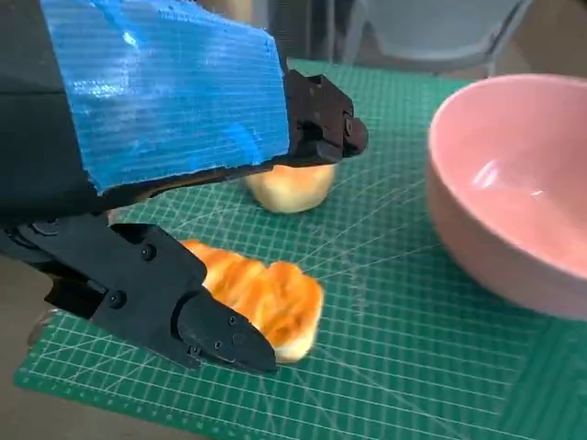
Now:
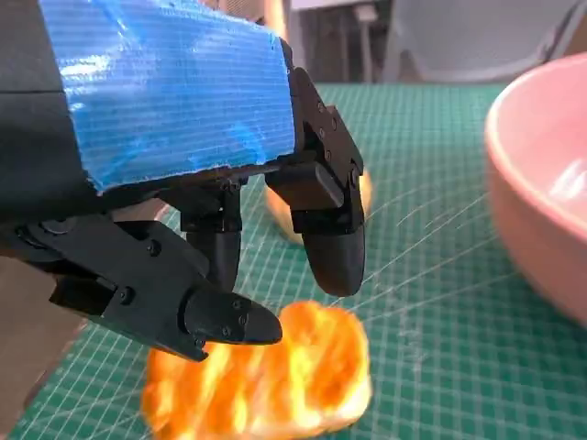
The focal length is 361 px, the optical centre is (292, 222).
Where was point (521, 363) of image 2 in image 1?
[435, 311]
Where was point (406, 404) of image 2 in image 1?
[351, 340]
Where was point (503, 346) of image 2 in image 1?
[425, 298]
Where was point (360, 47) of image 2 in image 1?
[325, 12]
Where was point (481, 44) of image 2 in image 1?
[437, 26]
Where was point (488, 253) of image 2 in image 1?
[421, 227]
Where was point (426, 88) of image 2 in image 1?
[385, 74]
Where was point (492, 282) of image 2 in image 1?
[422, 250]
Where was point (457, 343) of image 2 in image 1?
[392, 295]
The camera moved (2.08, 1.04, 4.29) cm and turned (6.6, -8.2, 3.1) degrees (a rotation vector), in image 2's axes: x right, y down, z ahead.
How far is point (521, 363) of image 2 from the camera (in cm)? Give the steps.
In image 1: (435, 311)
Lens distortion: small
Without the rotation = (435, 311) rotated by (-6.6, 8.2, -3.1) degrees = (512, 355)
Disparity in x = 512 - 521 = -9 px, too small to triangulate
Estimated depth ≈ 19.1 cm
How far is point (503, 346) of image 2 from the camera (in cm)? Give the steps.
In image 1: (425, 298)
Lens distortion: small
Without the rotation = (425, 298) rotated by (-6.6, 8.2, -3.1) degrees = (499, 340)
Disparity in y = 340 - 346 = -6 px, too small to triangulate
Estimated depth ≈ 19.9 cm
